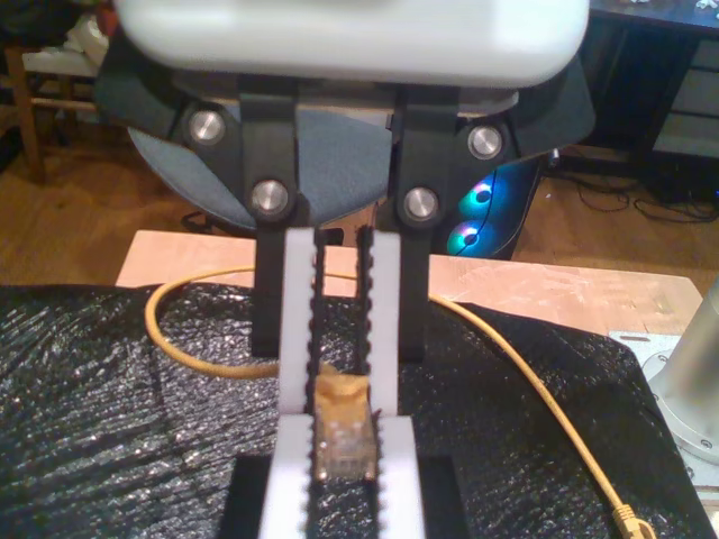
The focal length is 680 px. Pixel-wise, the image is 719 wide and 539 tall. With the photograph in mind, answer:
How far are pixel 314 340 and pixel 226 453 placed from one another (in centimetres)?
31.5

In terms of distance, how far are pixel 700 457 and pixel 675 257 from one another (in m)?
1.908

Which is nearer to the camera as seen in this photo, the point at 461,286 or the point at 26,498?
the point at 26,498

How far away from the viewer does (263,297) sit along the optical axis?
0.143 m

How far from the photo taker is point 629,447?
0.467 m

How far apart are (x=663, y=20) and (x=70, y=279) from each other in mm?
1553

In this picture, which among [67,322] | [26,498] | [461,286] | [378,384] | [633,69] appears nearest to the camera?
[378,384]

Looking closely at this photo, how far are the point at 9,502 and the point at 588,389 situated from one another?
38.5cm

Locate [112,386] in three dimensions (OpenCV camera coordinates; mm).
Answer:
(-164, 74, 457)

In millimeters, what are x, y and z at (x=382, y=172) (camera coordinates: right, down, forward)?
(43, -205, 1369)

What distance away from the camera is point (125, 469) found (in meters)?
0.412

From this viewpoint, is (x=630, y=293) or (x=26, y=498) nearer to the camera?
(x=26, y=498)

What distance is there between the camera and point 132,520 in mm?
388

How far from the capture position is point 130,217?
81.28 inches

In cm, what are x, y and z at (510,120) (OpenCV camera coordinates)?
(3.1, -3.2, 14.4)

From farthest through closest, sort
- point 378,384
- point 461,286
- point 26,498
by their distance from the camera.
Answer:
point 461,286, point 26,498, point 378,384

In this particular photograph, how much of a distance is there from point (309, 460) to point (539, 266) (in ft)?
2.140

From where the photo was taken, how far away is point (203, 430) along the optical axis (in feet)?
1.442

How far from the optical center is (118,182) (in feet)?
7.205

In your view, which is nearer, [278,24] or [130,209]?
[278,24]

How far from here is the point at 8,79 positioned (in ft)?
7.826

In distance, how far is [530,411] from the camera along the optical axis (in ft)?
1.566

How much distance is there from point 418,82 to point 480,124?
0.023 metres
